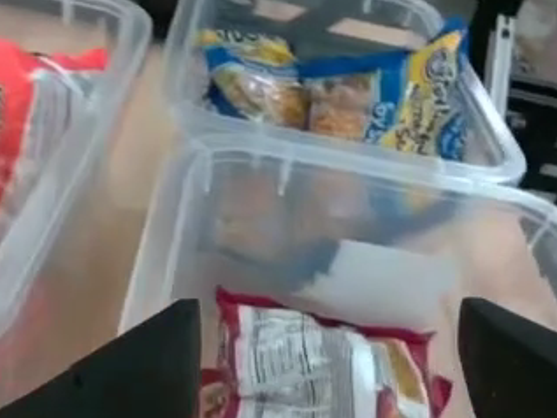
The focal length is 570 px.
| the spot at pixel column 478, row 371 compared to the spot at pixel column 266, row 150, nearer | spot at pixel column 478, row 371 |
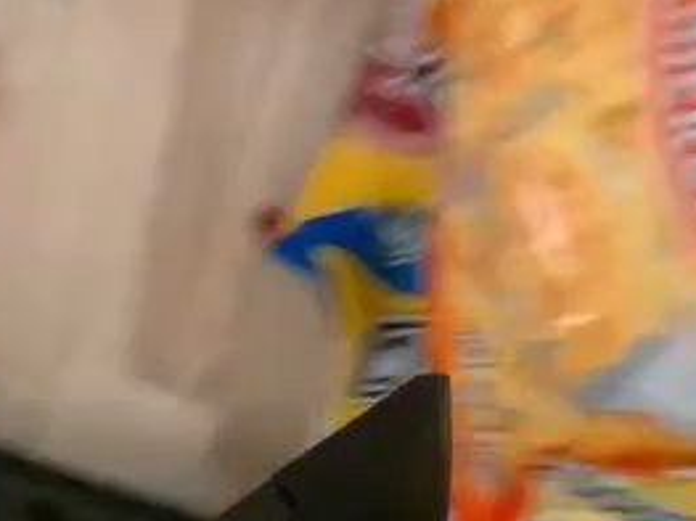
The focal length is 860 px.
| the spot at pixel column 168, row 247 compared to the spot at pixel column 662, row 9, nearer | spot at pixel column 662, row 9 |
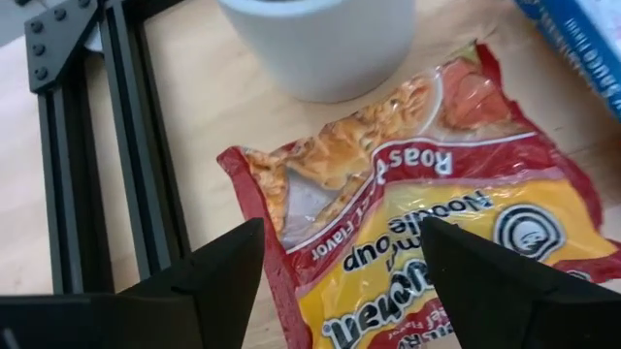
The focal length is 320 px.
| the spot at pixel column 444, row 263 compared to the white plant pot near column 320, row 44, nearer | spot at pixel column 444, row 263 |
